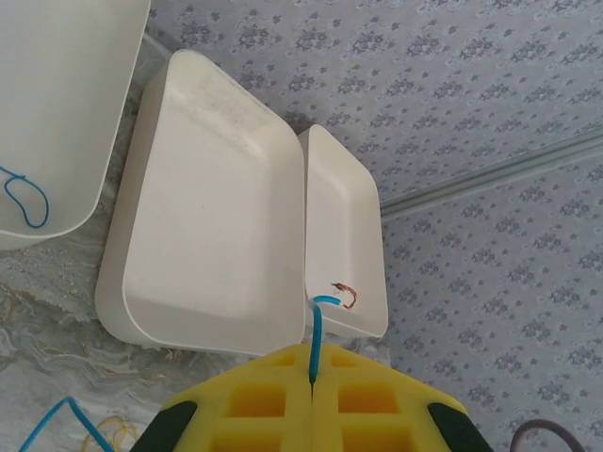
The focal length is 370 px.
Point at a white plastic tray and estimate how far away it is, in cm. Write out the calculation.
Location: (202, 270)
Opposite edges: (196, 348), (223, 73)
Size in the image = sqrt((223 - 196)^2 + (348 - 73)^2) = 276 px
True size: about 36.3 cm
Depth = focal length * true size / size in the image = 370 * 36.3 / 276 = 48.7 cm
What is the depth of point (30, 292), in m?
0.324
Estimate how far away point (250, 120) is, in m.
0.583
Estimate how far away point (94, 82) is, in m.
0.413
